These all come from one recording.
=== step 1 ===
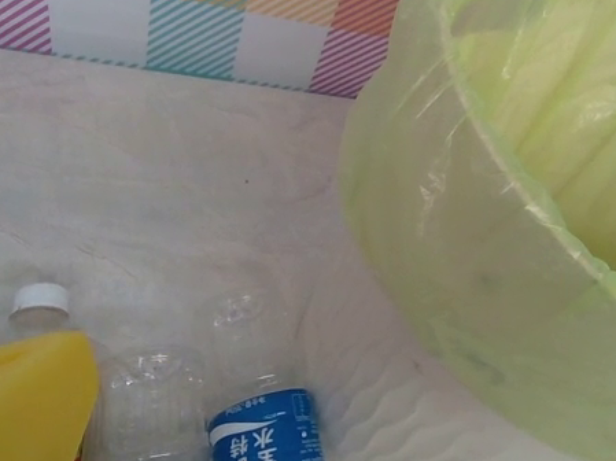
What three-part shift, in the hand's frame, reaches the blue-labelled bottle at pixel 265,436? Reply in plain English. 2.1 in left, 8.0 in down and 5.3 in forward in the hand's frame.
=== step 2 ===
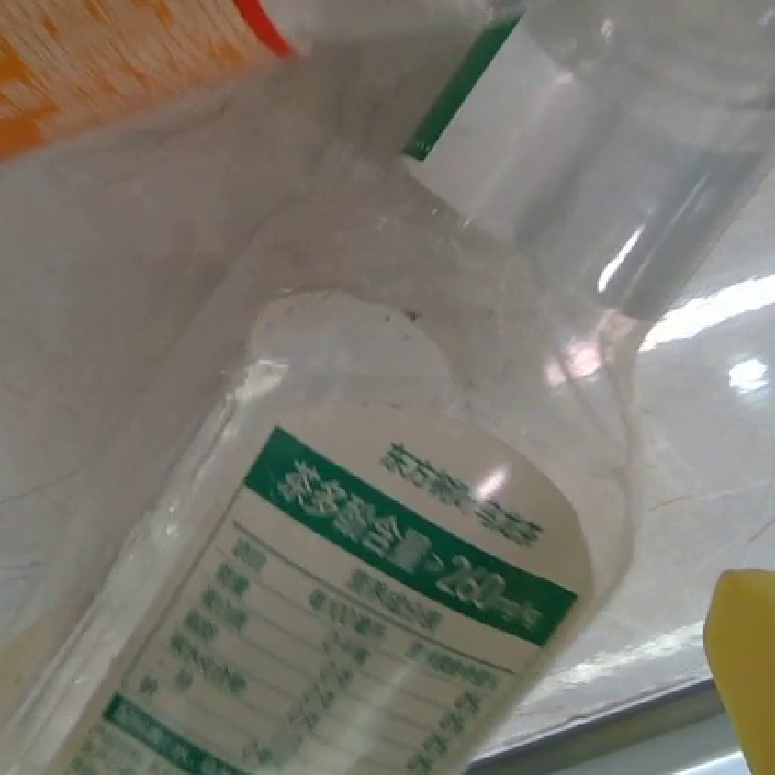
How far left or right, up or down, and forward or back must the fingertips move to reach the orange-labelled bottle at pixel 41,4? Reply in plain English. Looks like 1.1 in left, 2.8 in up and 0.1 in forward.
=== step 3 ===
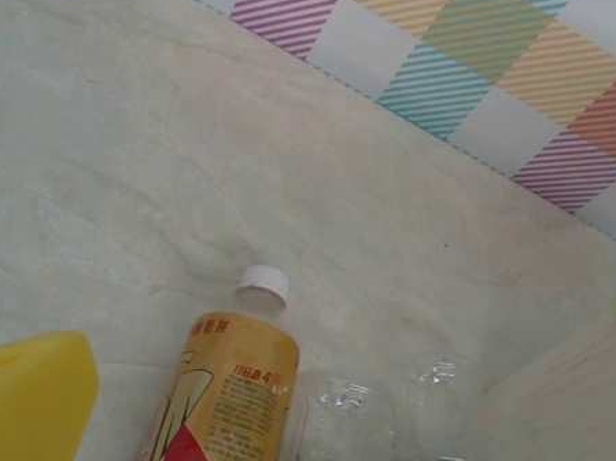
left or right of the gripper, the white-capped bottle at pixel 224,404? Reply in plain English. I'm going with left.
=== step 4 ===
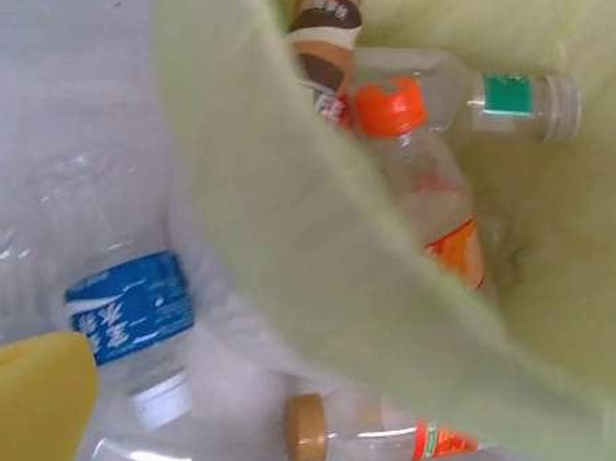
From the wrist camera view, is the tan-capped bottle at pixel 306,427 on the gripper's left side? Yes.
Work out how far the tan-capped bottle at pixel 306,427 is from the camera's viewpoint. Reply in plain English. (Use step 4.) Somewhere near 12.6 in.
